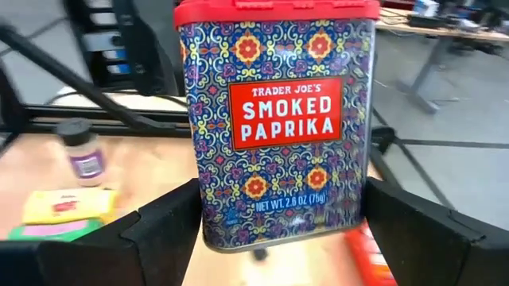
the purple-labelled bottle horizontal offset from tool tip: 19.3 centimetres to the left
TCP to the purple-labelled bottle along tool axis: 15.3 centimetres
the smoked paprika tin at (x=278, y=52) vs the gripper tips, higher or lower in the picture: higher
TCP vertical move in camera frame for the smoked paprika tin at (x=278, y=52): up
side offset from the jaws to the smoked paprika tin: 0.3 centimetres to the left
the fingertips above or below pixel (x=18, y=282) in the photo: above
